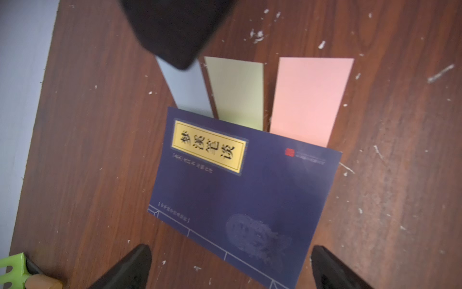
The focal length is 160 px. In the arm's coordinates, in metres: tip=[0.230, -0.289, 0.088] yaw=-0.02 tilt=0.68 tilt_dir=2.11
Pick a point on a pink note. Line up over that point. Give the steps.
Pink note: at (311, 79)
Where the gripper would land: (258, 213)
Error right in the picture ≈ 0.053 m
Error up in the picture ≈ 0.118 m
Picture right, in the arm's axes = (cos(yaw), sin(yaw)) = (cos(-0.02), sin(-0.02)) = (1.000, -0.020)
Picture up, in the arm's axes = (-sin(yaw), cos(yaw)) = (0.020, 1.000)
Move = error right * picture right + error up * picture up = 0.053 * (1.000, -0.020) + 0.118 * (0.020, 1.000) = (0.055, 0.117) m
New position = tip + move = (0.230, -0.289) + (0.055, 0.117) = (0.285, -0.172) m
Length of the move = sqrt(0.055^2 + 0.117^2) = 0.129 m
Lined up already (within 0.02 m)? 0.129 >= 0.02, so no
